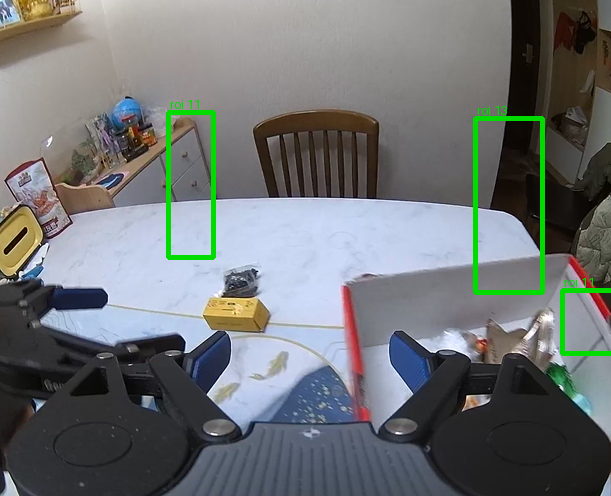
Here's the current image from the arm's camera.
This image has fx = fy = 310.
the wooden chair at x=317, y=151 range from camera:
1.137m
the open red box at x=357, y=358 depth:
0.219m
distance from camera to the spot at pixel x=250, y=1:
0.848m
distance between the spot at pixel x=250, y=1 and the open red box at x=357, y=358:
1.188m
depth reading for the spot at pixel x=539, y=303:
0.309m
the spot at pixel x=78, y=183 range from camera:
0.809m
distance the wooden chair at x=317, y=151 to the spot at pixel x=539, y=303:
0.968m
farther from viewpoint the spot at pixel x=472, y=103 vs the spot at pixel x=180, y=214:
the spot at pixel x=472, y=103
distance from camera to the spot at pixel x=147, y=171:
0.899m
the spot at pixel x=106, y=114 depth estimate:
1.015m
